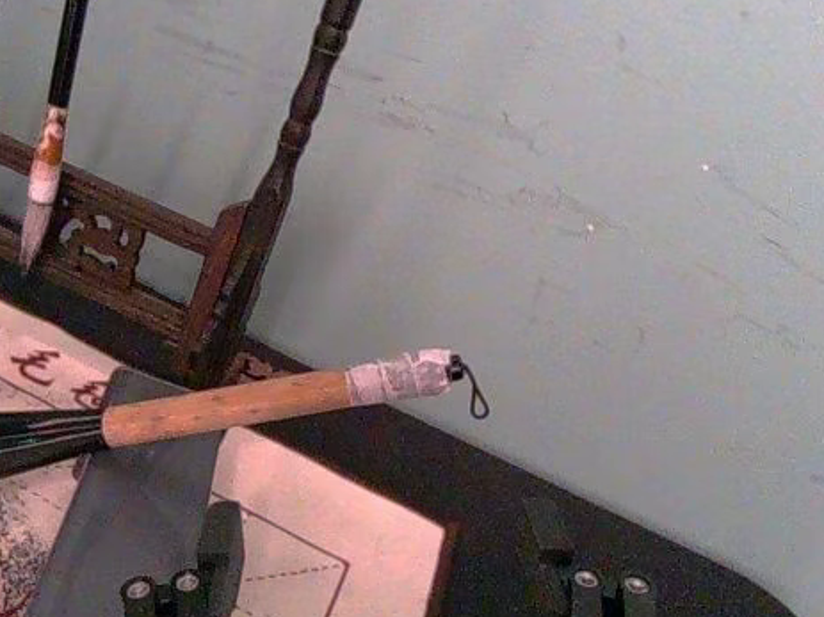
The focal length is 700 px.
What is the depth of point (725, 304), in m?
0.38
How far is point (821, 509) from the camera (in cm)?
40.0
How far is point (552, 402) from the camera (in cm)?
42.4
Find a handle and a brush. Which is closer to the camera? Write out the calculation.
Handle: pixel (412, 376), depth ≈ 21.6 cm
Brush: pixel (47, 157), depth ≈ 30.2 cm
Comparison: 21.6 < 30.2
Closer: handle
